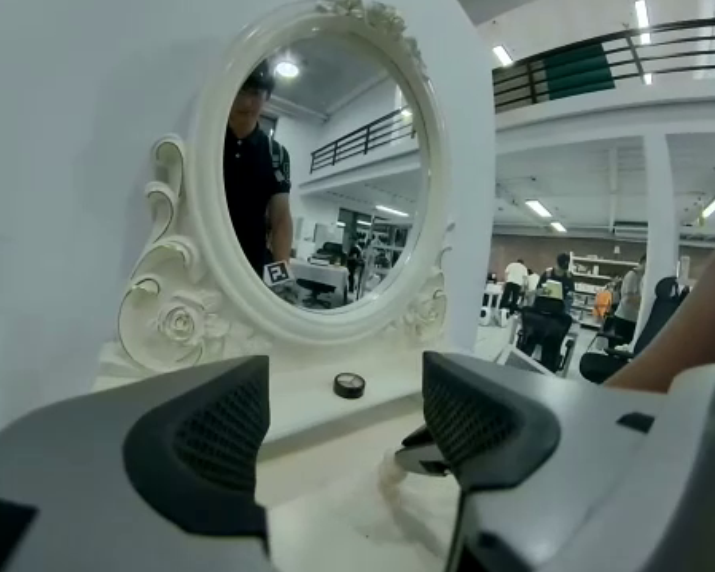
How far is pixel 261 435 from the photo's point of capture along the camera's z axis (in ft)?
0.282

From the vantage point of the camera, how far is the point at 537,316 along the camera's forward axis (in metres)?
2.310

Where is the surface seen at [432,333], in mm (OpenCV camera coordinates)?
(195, 128, 628)

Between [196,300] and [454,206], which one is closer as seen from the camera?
[196,300]

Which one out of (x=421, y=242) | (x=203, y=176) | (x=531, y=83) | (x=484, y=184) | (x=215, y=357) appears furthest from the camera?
(x=531, y=83)

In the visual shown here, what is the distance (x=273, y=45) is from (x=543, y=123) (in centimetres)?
337.8

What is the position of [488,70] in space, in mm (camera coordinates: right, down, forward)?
(585, -891, 708)

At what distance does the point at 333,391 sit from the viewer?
376 mm

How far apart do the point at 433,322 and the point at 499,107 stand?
3519 millimetres

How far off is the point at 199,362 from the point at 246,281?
139mm

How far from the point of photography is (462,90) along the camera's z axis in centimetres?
59.3

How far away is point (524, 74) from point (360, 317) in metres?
3.884

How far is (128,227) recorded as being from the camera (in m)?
0.225

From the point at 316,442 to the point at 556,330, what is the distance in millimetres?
2817

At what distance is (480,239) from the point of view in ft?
2.571

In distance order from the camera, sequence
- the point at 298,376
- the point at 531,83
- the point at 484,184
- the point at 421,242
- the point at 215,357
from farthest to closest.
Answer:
the point at 531,83, the point at 484,184, the point at 421,242, the point at 298,376, the point at 215,357

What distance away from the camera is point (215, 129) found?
9.34 inches

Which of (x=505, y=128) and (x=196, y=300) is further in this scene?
(x=505, y=128)

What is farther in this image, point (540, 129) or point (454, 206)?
point (540, 129)

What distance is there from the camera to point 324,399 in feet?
1.162

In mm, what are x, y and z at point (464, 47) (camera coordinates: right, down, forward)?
(413, -850, 577)

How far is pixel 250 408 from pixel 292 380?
1.099 ft

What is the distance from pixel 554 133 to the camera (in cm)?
200.7
